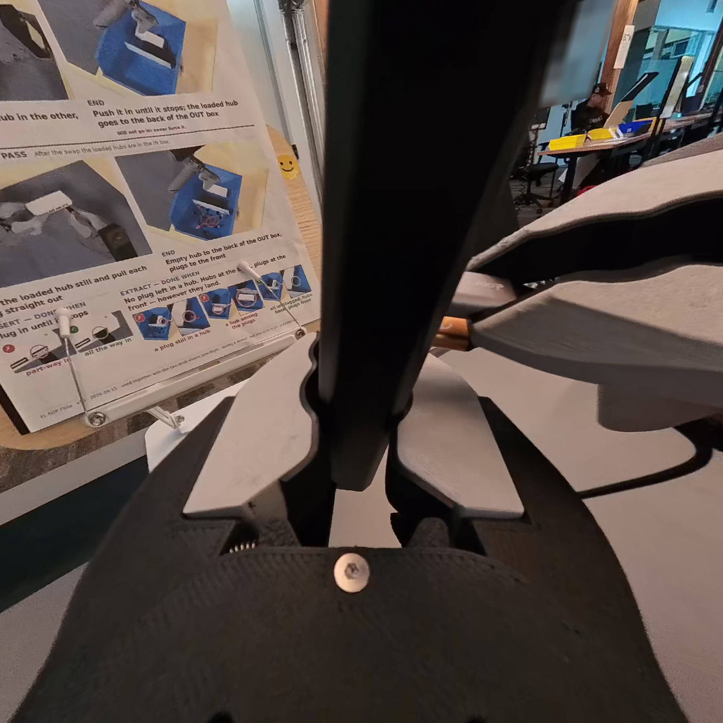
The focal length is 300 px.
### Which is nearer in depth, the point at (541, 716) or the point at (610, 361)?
I'd say the point at (541, 716).

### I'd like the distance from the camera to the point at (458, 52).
3.1 centimeters.

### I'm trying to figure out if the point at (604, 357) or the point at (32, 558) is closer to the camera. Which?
The point at (604, 357), it seems.

